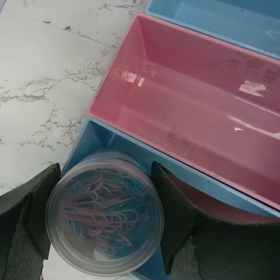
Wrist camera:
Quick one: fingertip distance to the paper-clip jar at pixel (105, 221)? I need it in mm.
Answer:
41 millimetres
